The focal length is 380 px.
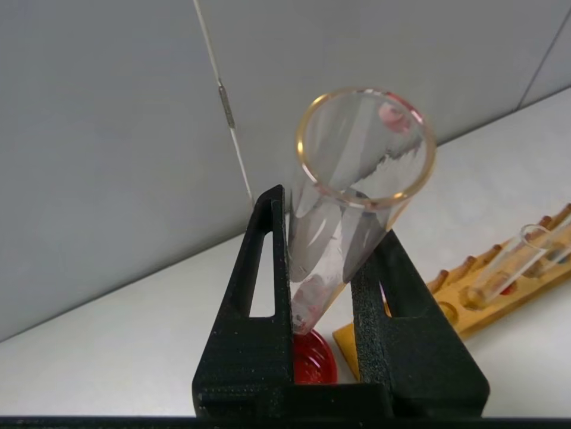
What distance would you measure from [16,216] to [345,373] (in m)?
0.328

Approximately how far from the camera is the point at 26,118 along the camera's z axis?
0.863 feet

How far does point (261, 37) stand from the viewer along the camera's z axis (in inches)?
11.64

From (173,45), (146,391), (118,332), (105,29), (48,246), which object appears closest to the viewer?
(105,29)

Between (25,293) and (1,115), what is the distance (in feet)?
0.710

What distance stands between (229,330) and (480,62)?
0.463 metres

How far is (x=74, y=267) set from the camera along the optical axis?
0.394 meters

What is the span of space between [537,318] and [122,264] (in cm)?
44.1

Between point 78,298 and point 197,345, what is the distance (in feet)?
0.508

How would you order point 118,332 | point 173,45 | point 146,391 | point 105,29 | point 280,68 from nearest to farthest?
1. point 105,29
2. point 173,45
3. point 280,68
4. point 146,391
5. point 118,332

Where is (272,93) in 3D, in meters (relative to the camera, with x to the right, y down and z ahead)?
(-0.012, -0.107, 0.339)

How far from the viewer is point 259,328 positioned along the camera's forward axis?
80 mm

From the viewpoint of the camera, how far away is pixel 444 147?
51.3 cm

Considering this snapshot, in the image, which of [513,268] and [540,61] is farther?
[540,61]

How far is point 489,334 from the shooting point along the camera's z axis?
1.254ft

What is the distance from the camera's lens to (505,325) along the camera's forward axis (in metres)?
0.386

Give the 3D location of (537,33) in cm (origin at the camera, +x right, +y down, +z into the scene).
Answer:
(28.8, -20.7, 43.6)

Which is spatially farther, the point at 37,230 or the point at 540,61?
the point at 540,61

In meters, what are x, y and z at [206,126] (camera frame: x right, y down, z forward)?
(-0.070, -0.078, 0.336)

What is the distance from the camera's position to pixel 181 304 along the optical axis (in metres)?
0.430

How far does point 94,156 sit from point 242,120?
0.421 ft

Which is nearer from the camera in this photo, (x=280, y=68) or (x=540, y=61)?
(x=280, y=68)

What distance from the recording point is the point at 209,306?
0.425 meters
